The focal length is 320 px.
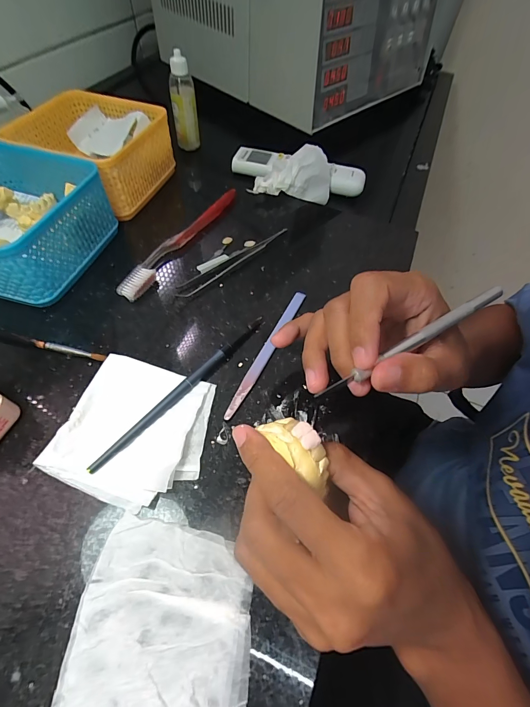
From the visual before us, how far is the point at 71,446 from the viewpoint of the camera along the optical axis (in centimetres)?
20.8

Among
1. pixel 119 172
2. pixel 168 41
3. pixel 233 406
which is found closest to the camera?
pixel 233 406

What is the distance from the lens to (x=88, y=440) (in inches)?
8.36

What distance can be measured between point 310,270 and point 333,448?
203mm

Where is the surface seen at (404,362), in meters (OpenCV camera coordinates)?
(0.070, 0.005, 0.162)

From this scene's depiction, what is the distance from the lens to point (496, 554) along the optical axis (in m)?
0.267

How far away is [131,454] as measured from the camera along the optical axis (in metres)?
0.215

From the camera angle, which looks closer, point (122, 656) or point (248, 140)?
point (122, 656)

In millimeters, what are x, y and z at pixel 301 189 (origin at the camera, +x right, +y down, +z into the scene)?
(44, -198, 387)

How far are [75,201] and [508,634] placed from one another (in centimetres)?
49.4

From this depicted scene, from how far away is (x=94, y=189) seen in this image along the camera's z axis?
291 millimetres

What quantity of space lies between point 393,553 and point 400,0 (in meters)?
0.693

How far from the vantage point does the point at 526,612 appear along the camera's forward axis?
0.246 m

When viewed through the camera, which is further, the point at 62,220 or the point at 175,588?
the point at 62,220

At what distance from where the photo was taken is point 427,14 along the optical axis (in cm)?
52.4

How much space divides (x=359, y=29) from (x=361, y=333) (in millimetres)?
510

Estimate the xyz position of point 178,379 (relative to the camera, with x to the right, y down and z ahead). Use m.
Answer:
(-0.067, 0.021, 0.249)

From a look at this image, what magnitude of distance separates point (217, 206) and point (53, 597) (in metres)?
0.354

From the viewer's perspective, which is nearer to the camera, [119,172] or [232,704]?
[232,704]

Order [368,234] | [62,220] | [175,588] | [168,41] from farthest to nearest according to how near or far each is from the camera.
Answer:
[168,41] > [368,234] > [62,220] > [175,588]

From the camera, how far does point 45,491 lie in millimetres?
203

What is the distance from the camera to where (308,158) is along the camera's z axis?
0.385 metres

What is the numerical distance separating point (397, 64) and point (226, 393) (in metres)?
0.628
